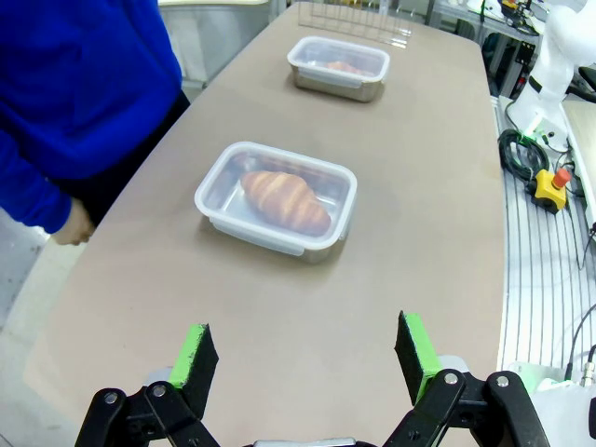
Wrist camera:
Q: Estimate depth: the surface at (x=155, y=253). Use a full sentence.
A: In camera coordinates, the surface at (x=155, y=253) has a depth of 0.437 m.
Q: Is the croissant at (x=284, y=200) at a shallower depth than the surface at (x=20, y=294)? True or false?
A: true
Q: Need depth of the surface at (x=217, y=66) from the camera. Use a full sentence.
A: The surface at (x=217, y=66) sits 2.185 m from the camera.
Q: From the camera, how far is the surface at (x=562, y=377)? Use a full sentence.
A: The estimated depth of the surface at (x=562, y=377) from the camera is 0.440 m.
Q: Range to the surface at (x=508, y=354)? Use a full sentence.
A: From where the picture was taken, the surface at (x=508, y=354) is about 0.488 m away.
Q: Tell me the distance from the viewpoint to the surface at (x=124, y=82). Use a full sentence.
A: The depth of the surface at (x=124, y=82) is 0.454 m.
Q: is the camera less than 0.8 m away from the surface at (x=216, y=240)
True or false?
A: true
